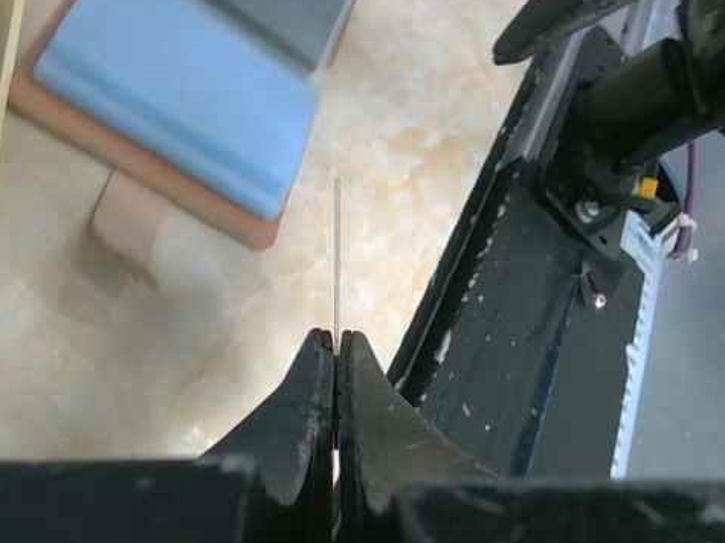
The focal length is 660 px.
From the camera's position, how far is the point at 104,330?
7.95 inches

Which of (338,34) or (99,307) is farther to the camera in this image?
(338,34)

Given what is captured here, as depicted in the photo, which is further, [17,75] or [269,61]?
[269,61]

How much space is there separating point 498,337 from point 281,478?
253 mm

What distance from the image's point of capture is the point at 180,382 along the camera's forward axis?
21.3 cm

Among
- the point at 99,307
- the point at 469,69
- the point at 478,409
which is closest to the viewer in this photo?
the point at 99,307

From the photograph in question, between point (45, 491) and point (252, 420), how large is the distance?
0.058m

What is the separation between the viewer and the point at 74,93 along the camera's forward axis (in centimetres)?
20.9

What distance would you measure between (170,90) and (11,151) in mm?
57

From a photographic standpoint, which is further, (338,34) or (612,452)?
(612,452)

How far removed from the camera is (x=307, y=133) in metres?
0.261

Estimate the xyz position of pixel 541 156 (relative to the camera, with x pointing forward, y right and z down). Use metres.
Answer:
(0.384, 0.103, -0.067)

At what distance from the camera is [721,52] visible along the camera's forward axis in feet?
1.089

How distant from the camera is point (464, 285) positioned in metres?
0.314

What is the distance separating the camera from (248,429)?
0.287 ft

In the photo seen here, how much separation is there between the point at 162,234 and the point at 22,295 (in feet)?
0.167

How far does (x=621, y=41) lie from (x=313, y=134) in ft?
1.140

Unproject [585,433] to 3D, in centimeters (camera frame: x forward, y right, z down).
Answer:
(32.4, 10.8, 7.9)

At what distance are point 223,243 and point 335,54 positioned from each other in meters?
0.121

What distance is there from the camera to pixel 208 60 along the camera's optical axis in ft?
0.795

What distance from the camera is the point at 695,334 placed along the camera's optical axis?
0.430 metres

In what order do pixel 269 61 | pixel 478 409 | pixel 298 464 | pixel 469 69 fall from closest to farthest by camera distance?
pixel 298 464 < pixel 269 61 < pixel 478 409 < pixel 469 69

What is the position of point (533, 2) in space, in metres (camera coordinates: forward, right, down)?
(0.199, 0.051, -0.081)
